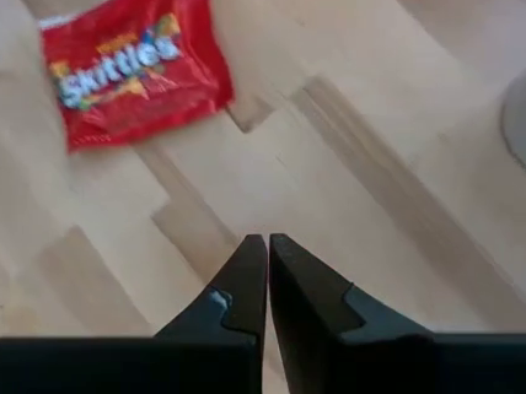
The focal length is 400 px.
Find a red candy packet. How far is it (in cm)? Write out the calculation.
Location: (135, 60)
Edges: (55, 80), (214, 39)
Size in the image = sqrt((214 - 55)^2 + (80 - 39)^2) = 164 px
Physical size ≈ 7.7 cm
Depth = focal length * physical size / size in the image = 400 * 7.7 / 164 = 18.8 cm
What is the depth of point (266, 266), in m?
0.08
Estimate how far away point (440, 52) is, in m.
0.17
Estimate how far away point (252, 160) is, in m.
0.18
